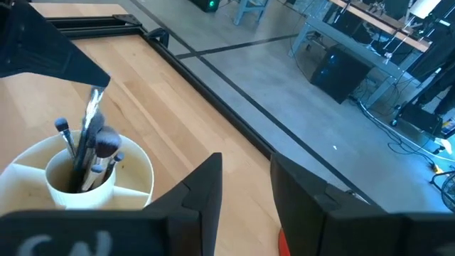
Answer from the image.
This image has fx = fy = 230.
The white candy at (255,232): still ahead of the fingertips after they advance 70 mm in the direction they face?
I don't see any white candy in this image.

